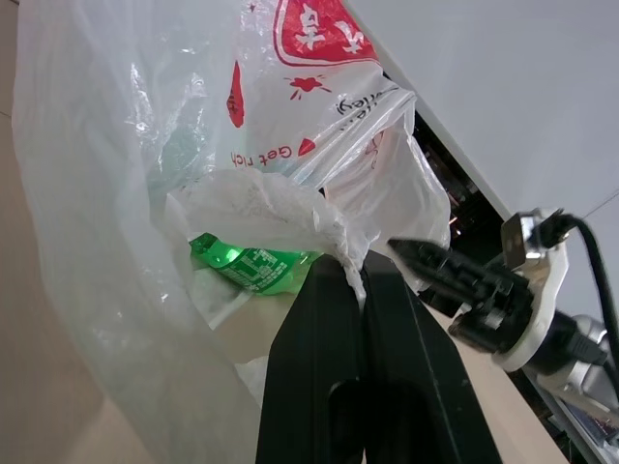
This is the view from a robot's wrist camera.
Question: What's the distance to the point at (384, 260) from the camera position? I need it in cm. Reply in plain English.
Answer: The camera sees the point at (384, 260) at a depth of 7.9 centimeters.

Question: 50 centimeters — is the point at (595, 397) closer than that to the camera? Yes or no?
Answer: yes

Question: in the picture how much farther away the point at (521, 362) is than the point at (415, 313)
I need it in cm. Reply in plain English.
Answer: From the camera, the point at (521, 362) is more distant than the point at (415, 313) by 17.8 centimeters.

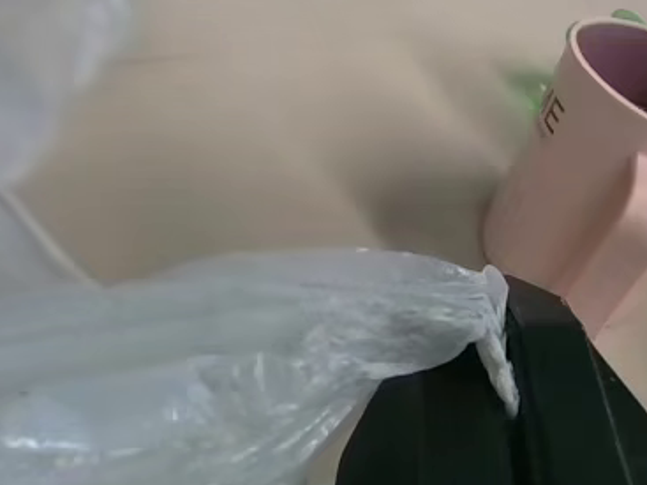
Question: What's the distance to the point at (490, 374) from the camera position? I need it in cm. Reply in plain English.
Answer: The camera sees the point at (490, 374) at a depth of 6.6 centimeters.

Question: 3.7 centimeters — is the point at (524, 313) closer than that to the camera? Yes or no?
Answer: no

Question: in the picture how much farther away the point at (18, 274) is than the point at (441, 344)
I need it in cm. Reply in plain English.
Answer: From the camera, the point at (18, 274) is more distant than the point at (441, 344) by 14.1 centimeters.

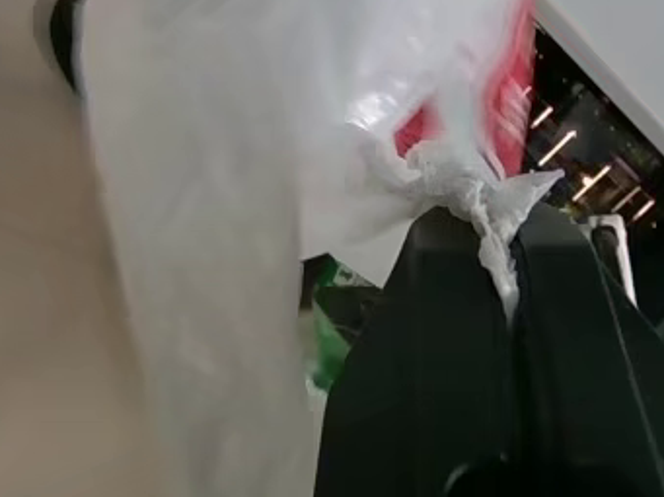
Question: What's the distance to the point at (470, 205) from the camera position? I need it in cm. Reply in plain English.
Answer: The camera sees the point at (470, 205) at a depth of 8.2 centimeters.

Question: 10 centimeters — is the point at (589, 390) closer than that to the camera? Yes or no?
Answer: yes

Question: in the picture how much farther away the point at (57, 65) is than the point at (324, 466)
I need it in cm. Reply in plain English.
Answer: From the camera, the point at (57, 65) is more distant than the point at (324, 466) by 34.3 centimeters.

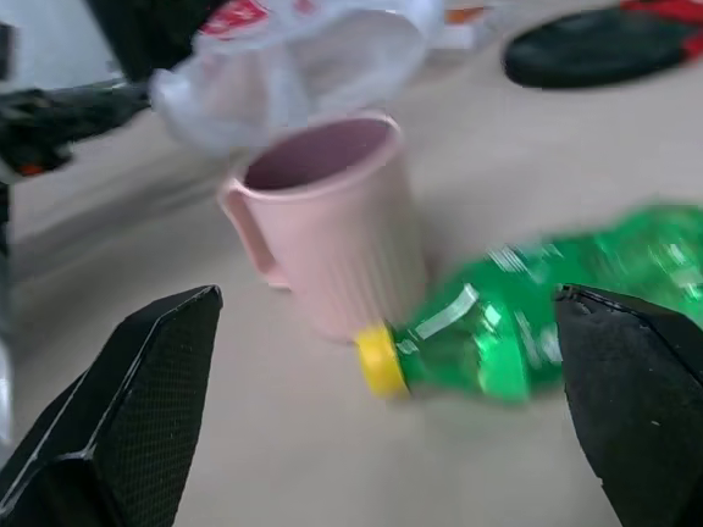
Question: What's the distance to the point at (176, 403) from the camera position? I need it in cm. Reply in plain English.
Answer: The camera sees the point at (176, 403) at a depth of 7.6 centimeters.

Question: 10 centimeters — is the point at (691, 293) closer than that to the camera? Yes or no?
Answer: no

Question: in the picture how much farther away the point at (472, 39) is than the point at (631, 526)
I need it in cm. Reply in plain English.
Answer: From the camera, the point at (472, 39) is more distant than the point at (631, 526) by 46.8 centimeters.

